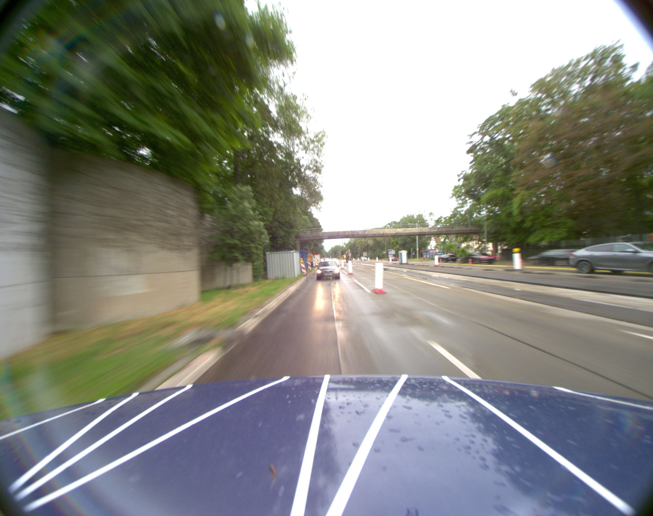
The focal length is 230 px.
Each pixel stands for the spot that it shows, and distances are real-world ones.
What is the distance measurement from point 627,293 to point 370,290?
30.7 feet

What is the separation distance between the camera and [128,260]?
6.11m

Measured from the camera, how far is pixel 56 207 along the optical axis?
17.3ft

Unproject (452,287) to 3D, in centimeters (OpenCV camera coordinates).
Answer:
(680, 144, 1247)

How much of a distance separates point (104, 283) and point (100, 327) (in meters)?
1.09

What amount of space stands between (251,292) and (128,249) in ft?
21.0

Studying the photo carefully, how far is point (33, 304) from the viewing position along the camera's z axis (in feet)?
15.4

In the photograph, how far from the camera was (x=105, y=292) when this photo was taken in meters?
5.77

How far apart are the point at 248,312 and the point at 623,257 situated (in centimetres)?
1757

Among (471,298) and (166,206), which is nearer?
(166,206)

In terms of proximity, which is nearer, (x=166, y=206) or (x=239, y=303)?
(x=166, y=206)

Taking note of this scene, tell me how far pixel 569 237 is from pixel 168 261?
3819cm

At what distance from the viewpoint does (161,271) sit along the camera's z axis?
683 cm

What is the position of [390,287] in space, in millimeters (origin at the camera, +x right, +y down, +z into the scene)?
(3693, 1553, 13495)

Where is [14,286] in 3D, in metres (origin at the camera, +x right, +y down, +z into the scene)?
(-5.62, 0.46, 4.11)

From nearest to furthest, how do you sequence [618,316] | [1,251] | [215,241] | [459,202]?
[1,251]
[618,316]
[215,241]
[459,202]

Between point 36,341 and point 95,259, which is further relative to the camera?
point 95,259

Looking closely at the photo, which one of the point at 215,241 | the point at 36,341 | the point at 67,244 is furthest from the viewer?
the point at 215,241

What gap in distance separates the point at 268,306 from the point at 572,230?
3538cm

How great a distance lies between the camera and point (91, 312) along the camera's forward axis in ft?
18.4

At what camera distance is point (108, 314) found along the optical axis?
19.1 feet

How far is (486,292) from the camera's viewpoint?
10.2 m

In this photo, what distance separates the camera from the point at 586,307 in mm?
6927
